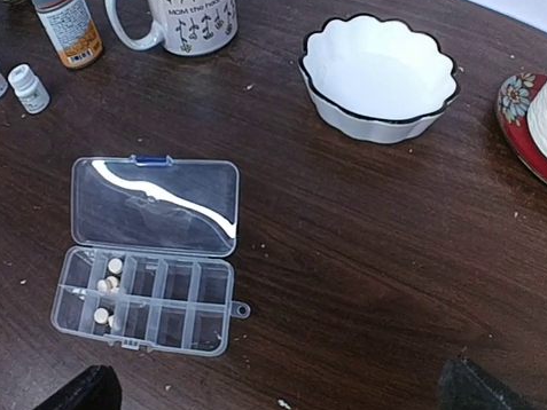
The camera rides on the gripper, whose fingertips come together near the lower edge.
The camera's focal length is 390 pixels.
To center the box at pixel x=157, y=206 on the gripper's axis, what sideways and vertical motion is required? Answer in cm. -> Left by 8.5cm and down by 3.6cm
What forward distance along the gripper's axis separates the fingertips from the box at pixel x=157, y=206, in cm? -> 17.7cm
